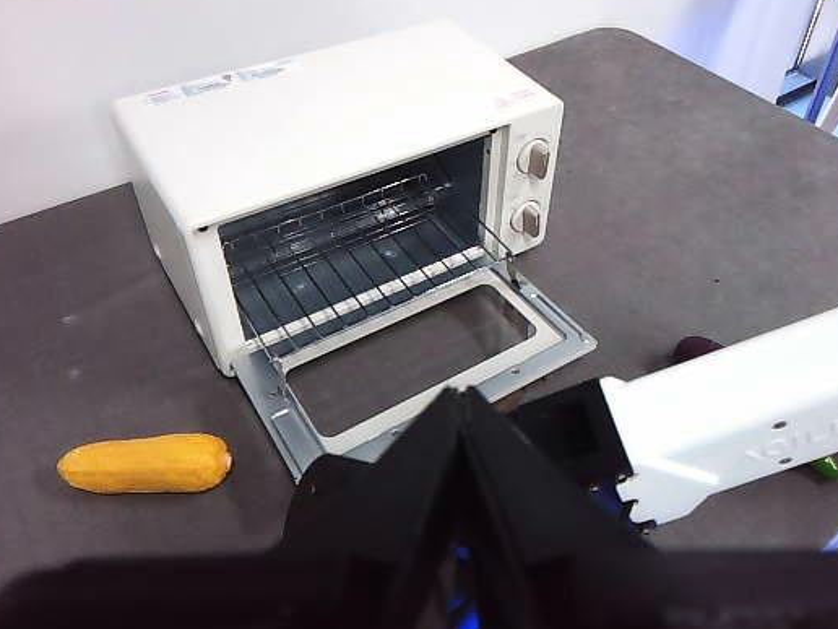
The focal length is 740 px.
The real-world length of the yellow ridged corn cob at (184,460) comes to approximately fourteen centimetres.
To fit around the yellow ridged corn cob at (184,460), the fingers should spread four centimetres.
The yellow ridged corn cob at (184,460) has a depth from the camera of fifty-eight centimetres.
